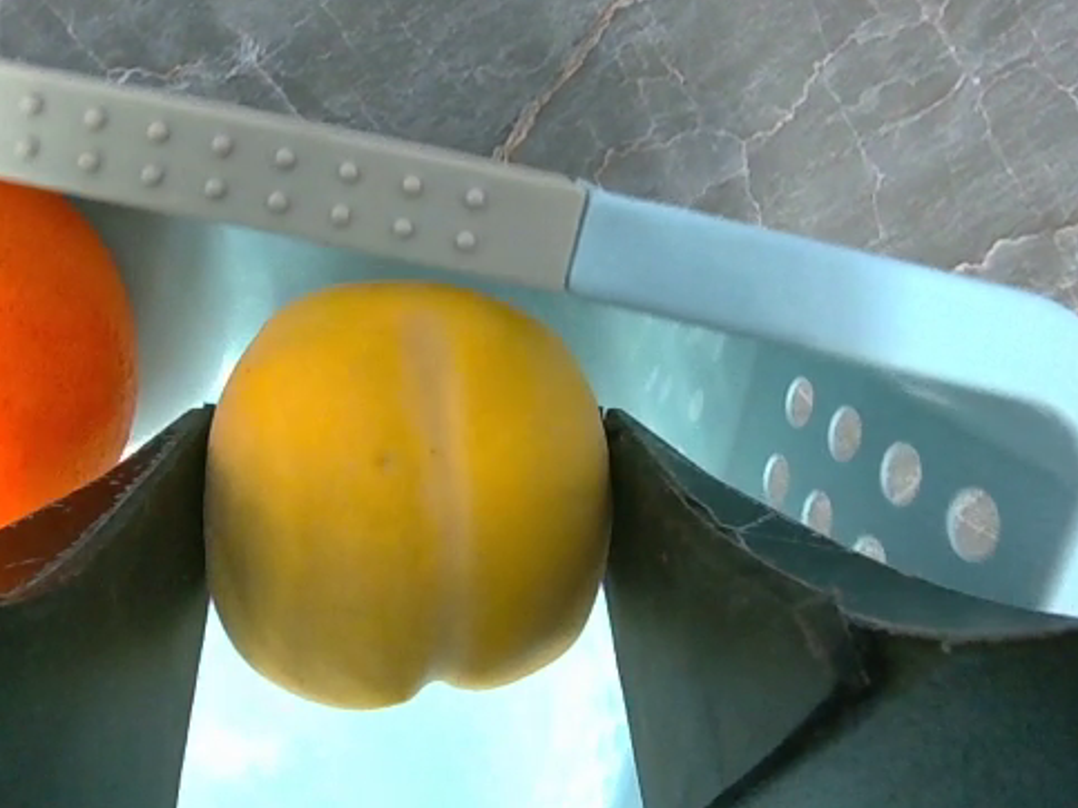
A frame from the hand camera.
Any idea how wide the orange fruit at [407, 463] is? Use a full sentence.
The orange fruit at [407, 463] has a width of 0.055 m.
